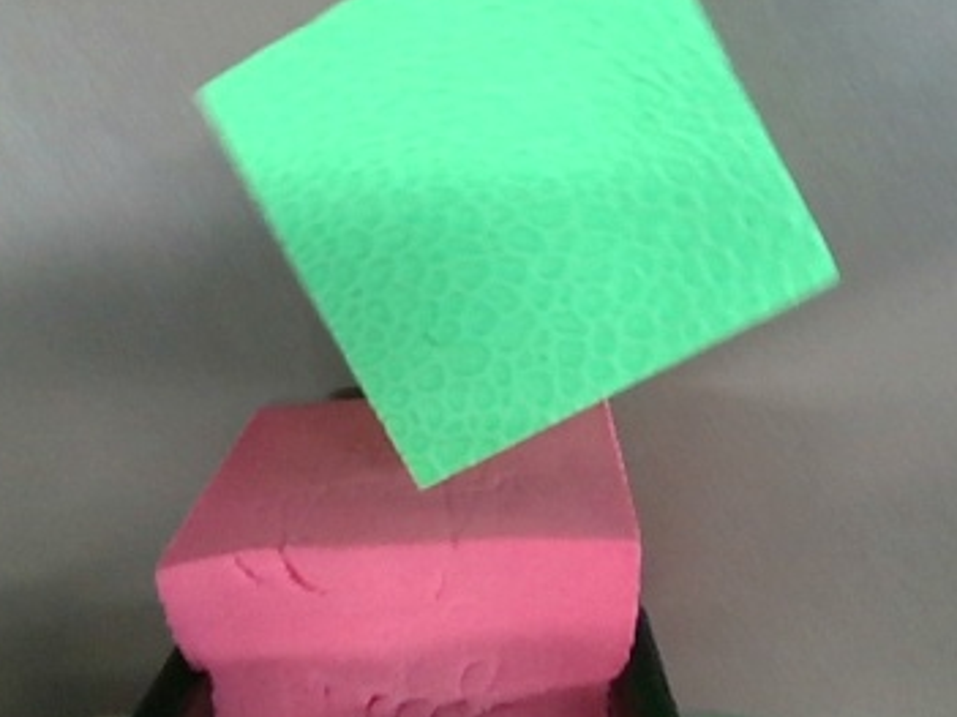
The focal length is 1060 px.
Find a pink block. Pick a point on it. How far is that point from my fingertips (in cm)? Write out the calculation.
Where the fingertips would meet: at (419, 655), depth ≈ 16.4 cm
Pink block: at (413, 650), depth ≈ 13.4 cm
Forward = object depth − fingertip depth = 13.4 − 16.4 = -3.0 cm
Right of the fingertips ≈ 0.1 cm
Down from the fingertips ≈ -1.2 cm
Total distance = √(forward² + right² + down²) = √((-3.0)² + 0.1² + (-1.2)²) = 3.2 cm
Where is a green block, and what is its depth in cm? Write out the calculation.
Pixel: (511, 164)
Edge pixels: (306, 286), (725, 58)
Apparent size = √((725 − 306)² + (286 − 58)²) = 477 px
Actual size ≈ 5.8 cm
Depth = focal length × actual size ÷ apparent size = 1060 × 5.8 ÷ 477 = 12.9 cm
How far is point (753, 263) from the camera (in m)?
0.13
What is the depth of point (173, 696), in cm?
13.1
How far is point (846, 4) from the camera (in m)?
0.18
